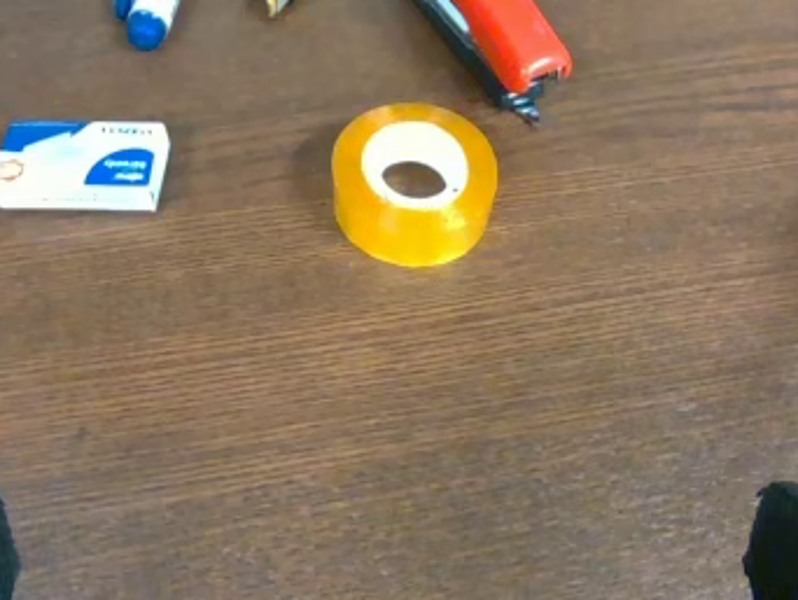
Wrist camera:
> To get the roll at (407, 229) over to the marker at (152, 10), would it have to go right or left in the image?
Left
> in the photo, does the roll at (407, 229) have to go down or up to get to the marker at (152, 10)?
Up
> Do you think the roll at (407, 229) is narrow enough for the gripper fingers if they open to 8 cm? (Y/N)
Y
